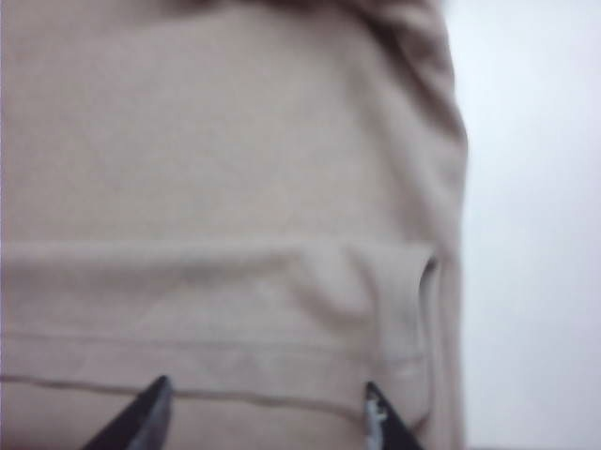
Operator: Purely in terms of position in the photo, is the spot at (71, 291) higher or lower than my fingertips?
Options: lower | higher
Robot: higher
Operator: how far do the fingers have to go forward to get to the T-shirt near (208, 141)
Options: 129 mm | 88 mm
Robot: 129 mm
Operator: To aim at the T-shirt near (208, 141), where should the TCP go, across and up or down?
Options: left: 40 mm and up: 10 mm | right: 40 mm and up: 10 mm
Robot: left: 40 mm and up: 10 mm
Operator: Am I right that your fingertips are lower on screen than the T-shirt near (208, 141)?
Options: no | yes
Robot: yes
